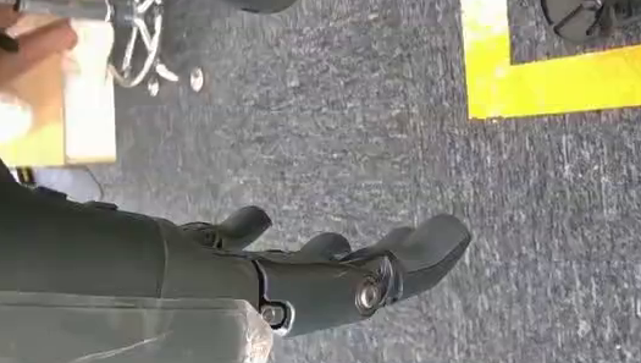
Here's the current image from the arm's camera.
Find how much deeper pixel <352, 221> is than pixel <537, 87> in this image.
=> 26.3 centimeters
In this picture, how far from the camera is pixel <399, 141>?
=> 80.9 centimeters
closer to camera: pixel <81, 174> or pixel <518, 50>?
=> pixel <518, 50>
